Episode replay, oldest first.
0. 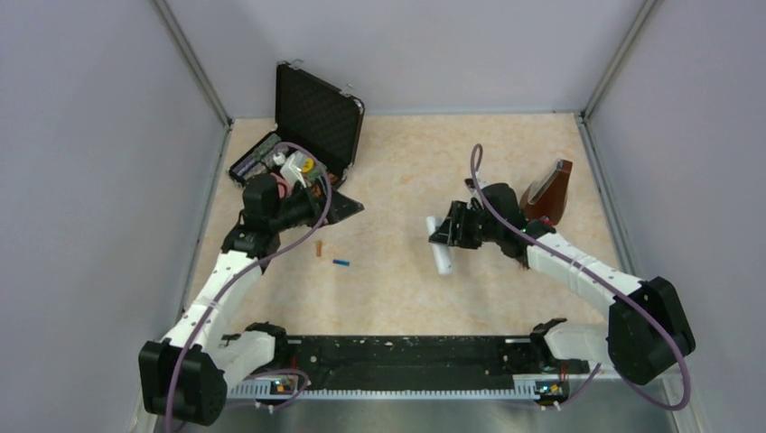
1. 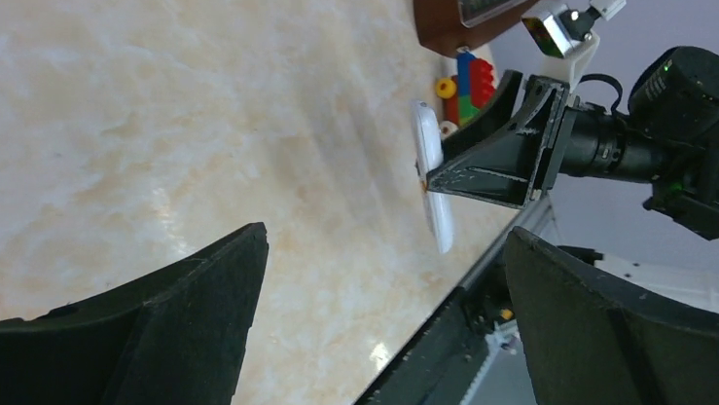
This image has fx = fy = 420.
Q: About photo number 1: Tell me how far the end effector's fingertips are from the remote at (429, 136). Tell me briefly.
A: The distance from the fingertips to the remote at (429, 136) is 18.8 cm.
